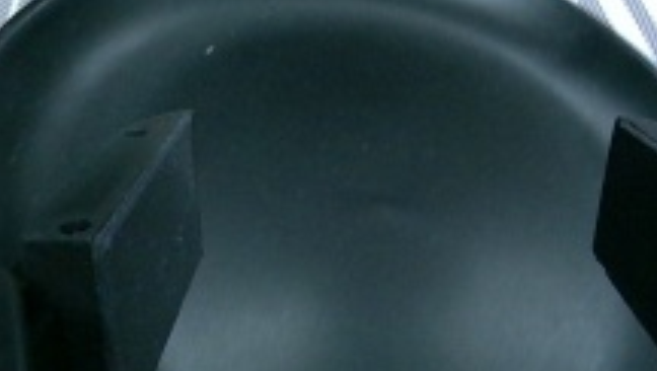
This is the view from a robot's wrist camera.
[request] Estimate how far from the lens pixel column 147, row 180 is. Round it.
[reply] 8 cm
[request] Camera-to-pixel column 184, row 326 range? Round it.
[reply] 16 cm
[request] i need the depth for pixel column 147, row 190
Round it.
[reply] 8 cm
[request] Depth comparison between pixel column 214, row 305 and pixel column 539, row 229: which is farther?
[reply] pixel column 539, row 229
[request] Judging from the image, how far is pixel column 147, row 180 from pixel column 539, row 229? Round it.
[reply] 14 cm
[request] Under 48 cm from the camera, pixel column 190, row 101? Answer yes or no.
[reply] yes
